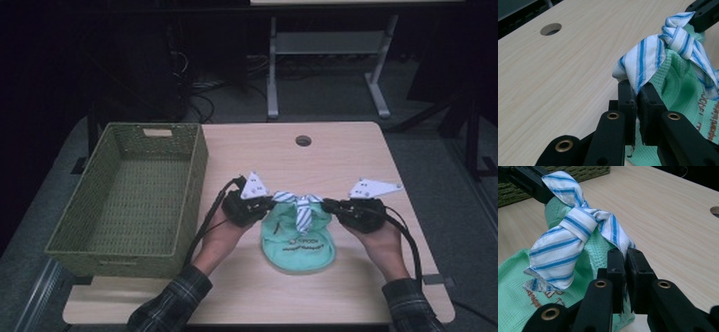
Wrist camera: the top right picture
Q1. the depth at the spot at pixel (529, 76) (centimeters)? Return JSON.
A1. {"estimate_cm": 26.9}

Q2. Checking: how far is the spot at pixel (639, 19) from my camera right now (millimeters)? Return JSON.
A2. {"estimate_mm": 320}

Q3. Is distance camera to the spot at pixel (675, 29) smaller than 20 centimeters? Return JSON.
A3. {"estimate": true}

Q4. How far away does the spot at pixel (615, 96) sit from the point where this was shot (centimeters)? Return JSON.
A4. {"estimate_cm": 21.4}

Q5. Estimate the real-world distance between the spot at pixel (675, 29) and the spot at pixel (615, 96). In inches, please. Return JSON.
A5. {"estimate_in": 5.1}

